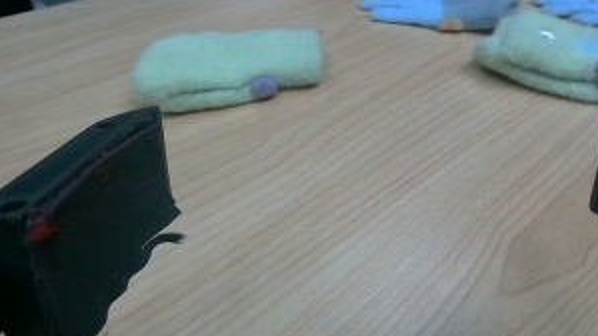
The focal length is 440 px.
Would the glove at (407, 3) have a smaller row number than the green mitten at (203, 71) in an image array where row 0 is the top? yes
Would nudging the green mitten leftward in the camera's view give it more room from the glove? yes
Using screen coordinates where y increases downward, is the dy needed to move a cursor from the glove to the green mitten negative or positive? positive
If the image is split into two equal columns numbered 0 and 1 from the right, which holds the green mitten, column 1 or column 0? column 1
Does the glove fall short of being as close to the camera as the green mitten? yes
